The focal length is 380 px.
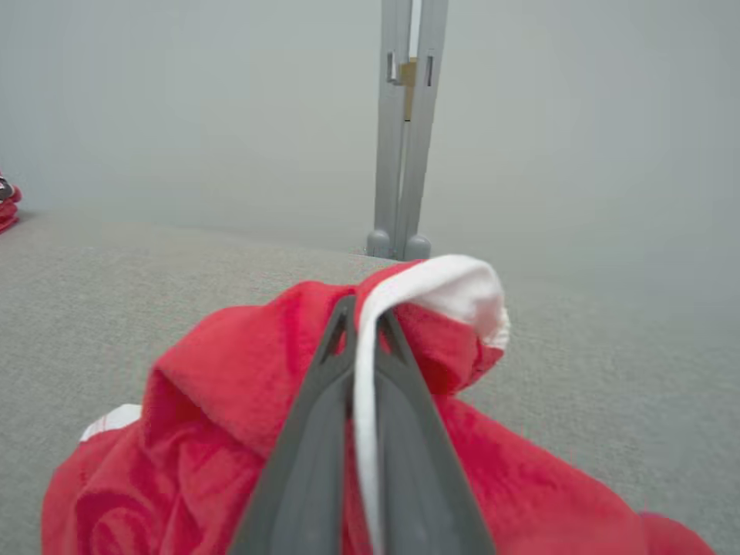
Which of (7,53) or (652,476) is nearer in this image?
(652,476)

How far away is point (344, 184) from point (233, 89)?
0.22m

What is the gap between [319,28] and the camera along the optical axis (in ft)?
1.65

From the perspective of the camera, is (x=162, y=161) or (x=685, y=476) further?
(x=162, y=161)

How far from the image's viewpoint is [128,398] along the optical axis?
20.9cm

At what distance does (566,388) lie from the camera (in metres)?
0.23

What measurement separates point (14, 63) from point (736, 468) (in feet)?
3.53

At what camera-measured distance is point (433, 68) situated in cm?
50.0

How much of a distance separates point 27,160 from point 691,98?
116.3cm

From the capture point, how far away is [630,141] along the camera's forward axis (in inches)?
19.32

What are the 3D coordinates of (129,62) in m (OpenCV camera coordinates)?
(-0.391, -0.351, 0.590)

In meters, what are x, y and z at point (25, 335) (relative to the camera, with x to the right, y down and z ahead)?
(-0.237, 0.040, 0.246)

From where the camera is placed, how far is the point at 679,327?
297mm

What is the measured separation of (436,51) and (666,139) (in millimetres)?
304

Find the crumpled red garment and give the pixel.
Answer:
[202, 432]

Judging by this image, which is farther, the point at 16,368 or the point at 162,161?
the point at 162,161

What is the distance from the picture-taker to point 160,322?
0.26m

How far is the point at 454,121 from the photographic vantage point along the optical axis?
529mm
